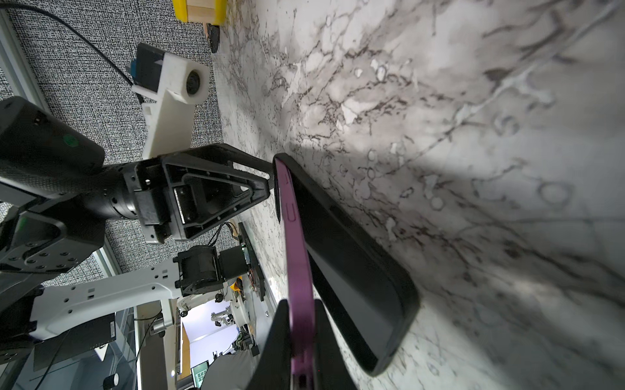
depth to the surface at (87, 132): 21.9 inches
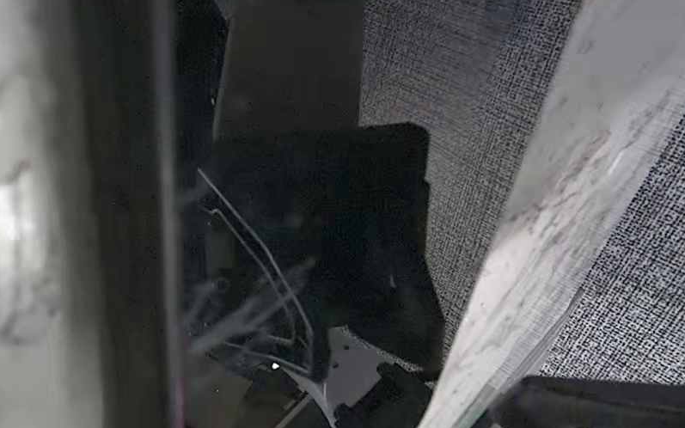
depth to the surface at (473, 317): 9.3 inches
